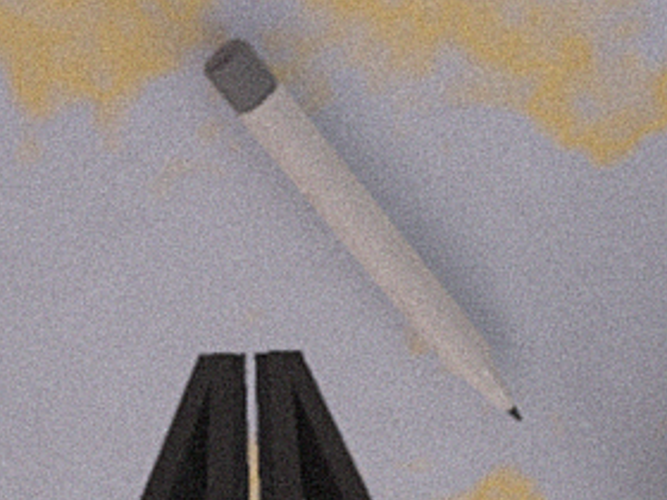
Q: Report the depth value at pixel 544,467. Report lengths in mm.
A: 238 millimetres
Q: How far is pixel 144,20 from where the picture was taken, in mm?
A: 174 millimetres
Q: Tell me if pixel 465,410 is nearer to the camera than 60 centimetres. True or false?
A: true
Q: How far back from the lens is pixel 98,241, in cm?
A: 19.7 centimetres
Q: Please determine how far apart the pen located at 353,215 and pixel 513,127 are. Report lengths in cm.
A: 3.7 centimetres
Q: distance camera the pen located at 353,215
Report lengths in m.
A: 0.187 metres
